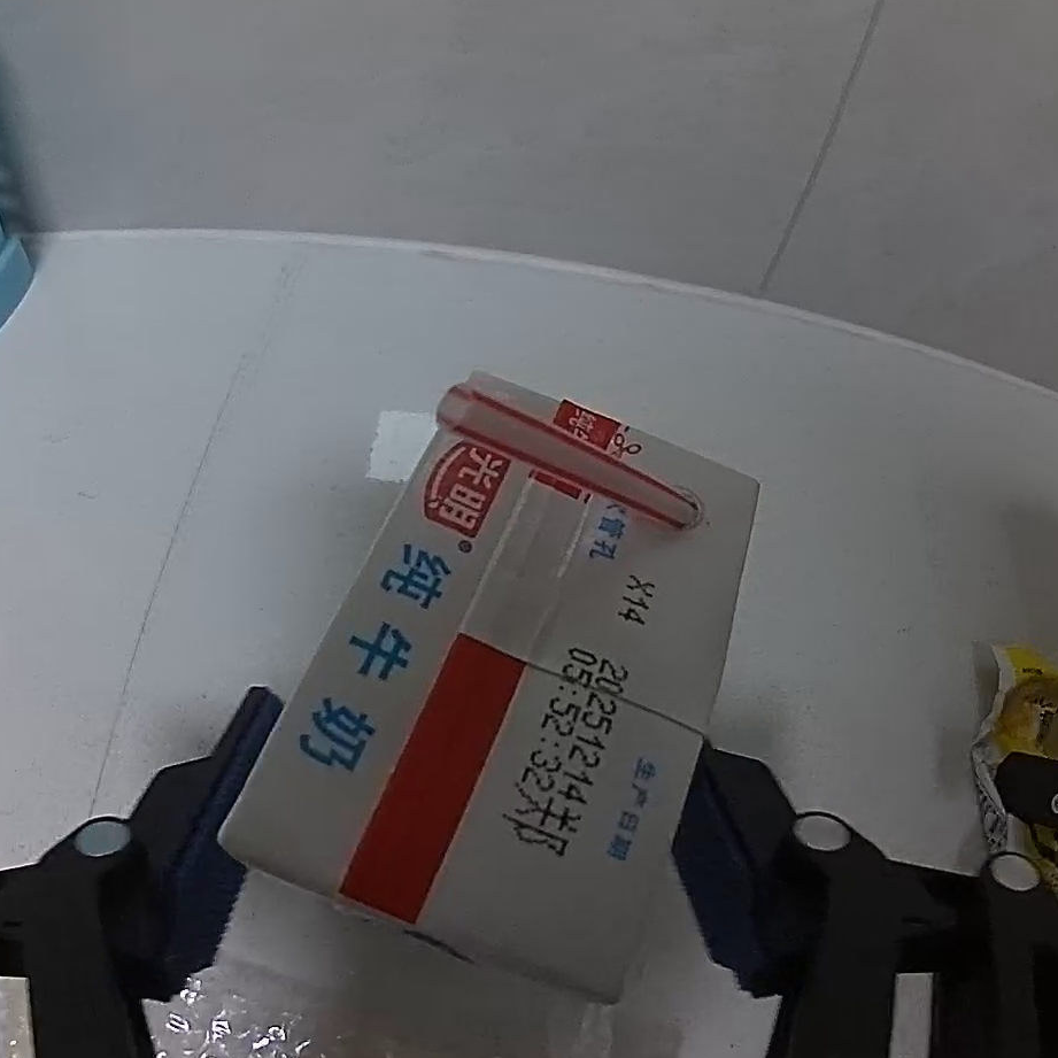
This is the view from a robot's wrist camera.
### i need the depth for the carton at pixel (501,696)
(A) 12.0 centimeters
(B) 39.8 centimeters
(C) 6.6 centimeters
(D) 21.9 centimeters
C

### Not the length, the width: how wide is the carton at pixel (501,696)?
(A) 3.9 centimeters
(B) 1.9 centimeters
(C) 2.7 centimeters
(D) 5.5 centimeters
A

